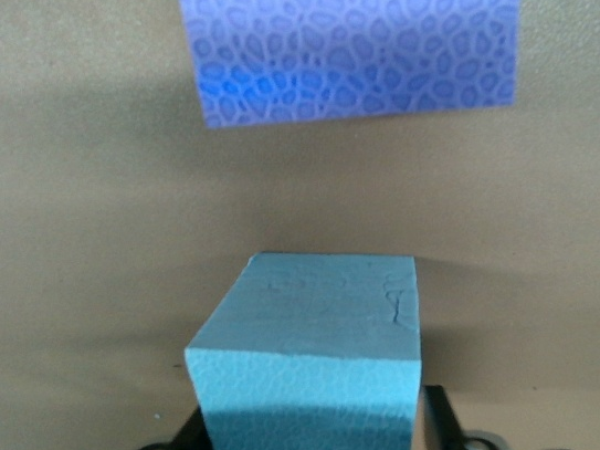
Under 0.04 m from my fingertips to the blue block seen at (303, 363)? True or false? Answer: False
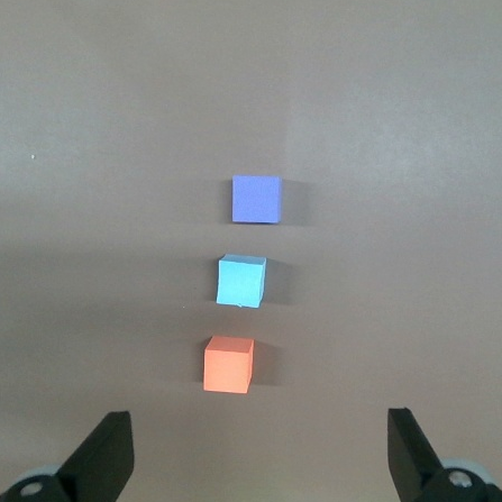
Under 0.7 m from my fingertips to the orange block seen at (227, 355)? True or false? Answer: True
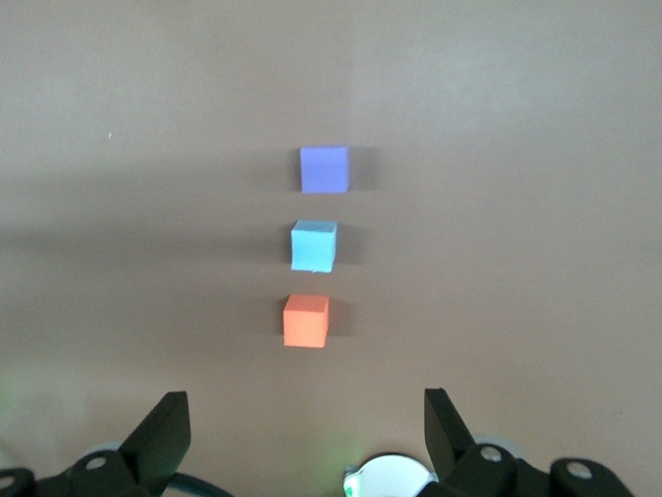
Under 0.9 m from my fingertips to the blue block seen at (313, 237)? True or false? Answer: True
